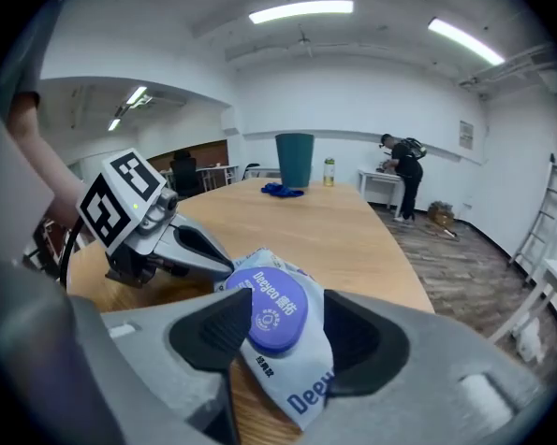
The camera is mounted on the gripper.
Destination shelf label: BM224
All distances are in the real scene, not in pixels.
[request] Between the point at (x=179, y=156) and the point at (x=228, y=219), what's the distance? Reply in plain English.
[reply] Estimated: 2.85 m.
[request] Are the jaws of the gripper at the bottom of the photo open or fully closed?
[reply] The gripper's jaws are open, with a gap between them.
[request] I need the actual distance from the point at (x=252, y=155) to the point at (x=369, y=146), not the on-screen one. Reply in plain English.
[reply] ~2.53 m
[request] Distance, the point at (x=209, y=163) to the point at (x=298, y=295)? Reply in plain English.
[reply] 4.19 m or so.
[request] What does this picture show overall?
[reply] A wrist-view camera looks along a wooden table in a white-walled room, with gripper jaws around a Deeyeo packet, another gripper device with square markers at the left, and a person in black standing in the background.
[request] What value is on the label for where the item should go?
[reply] The destination label reads BM224.
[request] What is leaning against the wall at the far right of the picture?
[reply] A ladder
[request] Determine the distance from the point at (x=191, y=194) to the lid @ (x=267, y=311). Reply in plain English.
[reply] Somewhere around 2.75 m.
